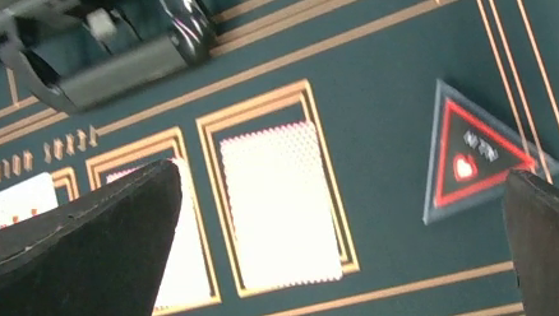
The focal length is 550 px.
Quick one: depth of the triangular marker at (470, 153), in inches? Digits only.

10.3

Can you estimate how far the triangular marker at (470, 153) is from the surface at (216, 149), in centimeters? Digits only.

15.3

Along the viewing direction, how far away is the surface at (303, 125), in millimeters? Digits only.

313

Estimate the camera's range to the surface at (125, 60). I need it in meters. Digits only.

0.339

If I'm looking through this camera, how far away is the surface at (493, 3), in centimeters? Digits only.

26.0

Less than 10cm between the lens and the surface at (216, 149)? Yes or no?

no

